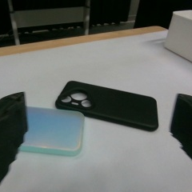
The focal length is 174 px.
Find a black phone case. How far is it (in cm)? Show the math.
Location: (110, 105)
Edge pixels: (60, 93), (157, 116)
Apparent size = √((157 − 60)² + (116 − 93)²) = 100 px
Physical size ≈ 16.3 cm
Distance from the camera = focal length × physical size ÷ apparent size = 174 × 16.3 ÷ 100 = 28.4 cm
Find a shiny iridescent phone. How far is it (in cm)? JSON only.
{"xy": [54, 130], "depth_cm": 23.9}
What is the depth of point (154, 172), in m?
0.211
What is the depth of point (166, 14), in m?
1.290
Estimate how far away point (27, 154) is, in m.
0.219
